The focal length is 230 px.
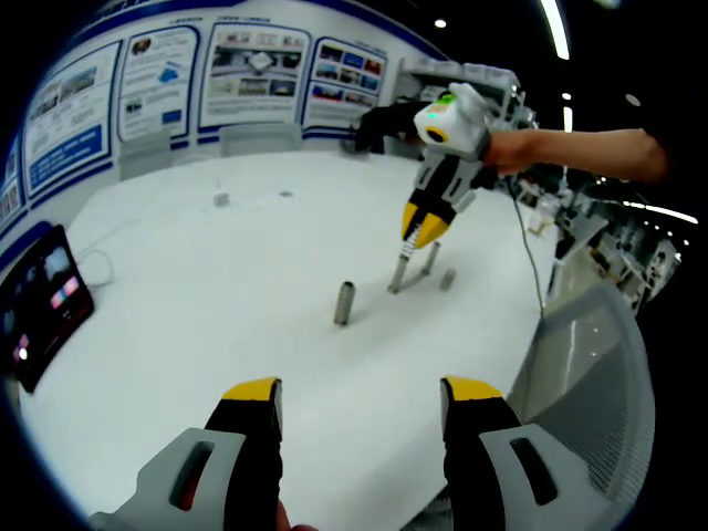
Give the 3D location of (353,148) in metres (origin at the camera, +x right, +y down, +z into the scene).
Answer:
(-0.021, -0.618, 1.077)

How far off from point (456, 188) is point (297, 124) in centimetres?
107.1

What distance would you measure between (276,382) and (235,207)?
1.531 ft

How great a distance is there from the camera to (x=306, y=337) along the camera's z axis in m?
0.24

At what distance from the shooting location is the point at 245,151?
901mm

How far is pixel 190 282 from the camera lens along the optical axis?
0.853ft

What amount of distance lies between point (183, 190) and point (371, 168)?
2.476 ft

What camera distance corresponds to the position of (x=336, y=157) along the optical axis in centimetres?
105.6

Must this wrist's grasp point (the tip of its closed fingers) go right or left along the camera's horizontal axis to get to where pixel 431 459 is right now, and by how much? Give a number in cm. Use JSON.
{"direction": "right", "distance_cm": 6.2}

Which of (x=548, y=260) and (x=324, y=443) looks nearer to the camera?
(x=324, y=443)

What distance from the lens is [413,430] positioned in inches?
6.83

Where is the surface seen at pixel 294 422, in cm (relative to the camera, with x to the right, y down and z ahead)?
(-5.3, 12.8, 16.4)

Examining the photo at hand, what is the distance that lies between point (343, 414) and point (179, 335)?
7.54 inches

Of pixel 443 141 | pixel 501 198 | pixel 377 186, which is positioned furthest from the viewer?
pixel 501 198

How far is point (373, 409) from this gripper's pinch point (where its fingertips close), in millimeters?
100

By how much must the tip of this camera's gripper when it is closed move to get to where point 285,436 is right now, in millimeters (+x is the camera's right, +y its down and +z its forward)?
(-63, 78, 37)

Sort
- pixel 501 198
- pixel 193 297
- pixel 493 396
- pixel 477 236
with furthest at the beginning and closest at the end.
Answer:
pixel 501 198 > pixel 477 236 > pixel 193 297 > pixel 493 396

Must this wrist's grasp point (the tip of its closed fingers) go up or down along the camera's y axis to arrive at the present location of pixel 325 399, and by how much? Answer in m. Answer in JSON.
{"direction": "down", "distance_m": 0.058}

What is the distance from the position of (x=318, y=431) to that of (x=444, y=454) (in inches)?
4.55

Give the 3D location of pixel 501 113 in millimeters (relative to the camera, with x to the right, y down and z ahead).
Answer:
(1349, -1476, 1518)

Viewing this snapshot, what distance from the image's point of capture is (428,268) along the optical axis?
1.211 ft

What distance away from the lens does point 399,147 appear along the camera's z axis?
1529 millimetres

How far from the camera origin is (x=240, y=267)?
30.7 centimetres

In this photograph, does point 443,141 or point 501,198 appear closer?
point 443,141

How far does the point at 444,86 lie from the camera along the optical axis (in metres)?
2.20

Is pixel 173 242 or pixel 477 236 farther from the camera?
pixel 477 236

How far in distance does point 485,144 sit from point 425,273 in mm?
224
